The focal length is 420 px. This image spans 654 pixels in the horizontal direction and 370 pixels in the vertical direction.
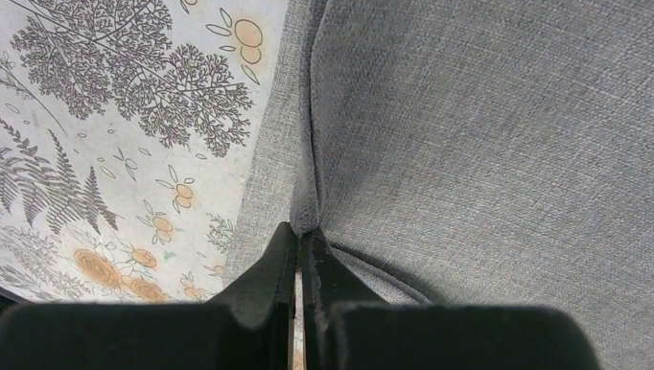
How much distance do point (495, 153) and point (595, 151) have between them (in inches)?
1.17

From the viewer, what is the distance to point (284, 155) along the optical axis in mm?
177

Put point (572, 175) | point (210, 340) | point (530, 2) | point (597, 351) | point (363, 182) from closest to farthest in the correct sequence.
1. point (210, 340)
2. point (530, 2)
3. point (572, 175)
4. point (363, 182)
5. point (597, 351)

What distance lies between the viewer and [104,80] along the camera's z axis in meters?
0.18

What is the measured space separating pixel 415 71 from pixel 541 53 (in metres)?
0.04

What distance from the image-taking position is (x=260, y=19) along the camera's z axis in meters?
0.14

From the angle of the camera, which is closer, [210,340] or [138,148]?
[210,340]

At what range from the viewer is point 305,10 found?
0.14 m

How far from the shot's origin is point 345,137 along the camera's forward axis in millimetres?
158

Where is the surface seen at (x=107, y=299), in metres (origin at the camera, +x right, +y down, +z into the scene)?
(-0.173, 0.090, 0.316)

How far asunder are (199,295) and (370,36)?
206mm

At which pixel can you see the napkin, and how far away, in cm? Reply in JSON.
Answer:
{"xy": [505, 106], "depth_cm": 13.8}

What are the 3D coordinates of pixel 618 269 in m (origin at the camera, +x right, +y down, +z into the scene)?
(0.109, 0.032, 0.161)

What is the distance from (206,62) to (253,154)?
0.04m

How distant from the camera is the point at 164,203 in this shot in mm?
221

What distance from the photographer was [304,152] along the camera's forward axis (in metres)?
0.17

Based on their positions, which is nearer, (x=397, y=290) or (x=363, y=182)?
(x=363, y=182)

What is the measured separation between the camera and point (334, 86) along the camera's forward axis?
0.484 ft
